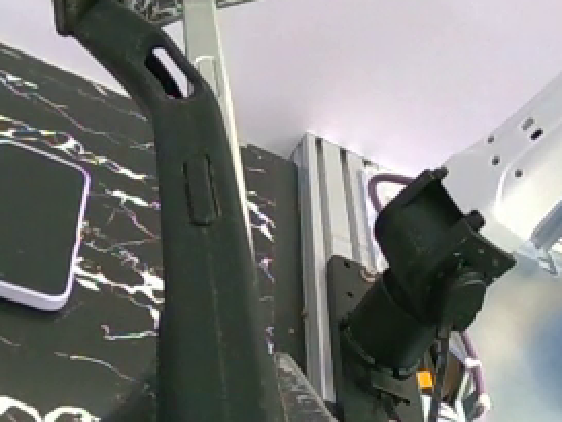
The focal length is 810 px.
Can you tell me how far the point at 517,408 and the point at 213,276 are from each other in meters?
0.63

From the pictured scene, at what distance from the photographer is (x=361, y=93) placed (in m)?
0.86

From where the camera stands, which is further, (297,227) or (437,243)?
(297,227)

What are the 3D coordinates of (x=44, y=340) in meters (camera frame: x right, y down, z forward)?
(-0.146, 0.080, 0.484)

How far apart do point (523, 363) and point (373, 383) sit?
0.702 ft

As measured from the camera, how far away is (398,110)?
34.60 inches

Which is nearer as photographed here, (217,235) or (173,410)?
(173,410)

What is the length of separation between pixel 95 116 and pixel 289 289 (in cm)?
23.1

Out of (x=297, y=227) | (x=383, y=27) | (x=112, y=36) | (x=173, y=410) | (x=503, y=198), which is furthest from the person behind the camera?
(x=383, y=27)

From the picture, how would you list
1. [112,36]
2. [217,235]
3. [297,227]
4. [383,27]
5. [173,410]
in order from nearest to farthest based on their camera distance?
1. [173,410]
2. [217,235]
3. [112,36]
4. [297,227]
5. [383,27]

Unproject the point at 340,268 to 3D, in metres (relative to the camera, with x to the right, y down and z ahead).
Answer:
(0.050, 0.050, 0.685)

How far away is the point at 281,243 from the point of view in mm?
702

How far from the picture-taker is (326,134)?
2.909 ft

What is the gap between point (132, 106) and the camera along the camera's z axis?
75.3 centimetres

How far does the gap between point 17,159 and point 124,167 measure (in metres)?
0.10

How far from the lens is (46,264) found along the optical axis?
52.0cm

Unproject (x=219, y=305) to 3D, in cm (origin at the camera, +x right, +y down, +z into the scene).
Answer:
(-0.7, 1.1, 9.5)

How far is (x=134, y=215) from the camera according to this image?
62.6 cm

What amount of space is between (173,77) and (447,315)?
0.43 metres

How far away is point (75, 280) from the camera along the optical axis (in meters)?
0.54

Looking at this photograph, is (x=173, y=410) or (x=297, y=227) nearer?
(x=173, y=410)

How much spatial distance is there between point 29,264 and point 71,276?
0.091 feet

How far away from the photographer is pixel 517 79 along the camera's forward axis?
2.851ft
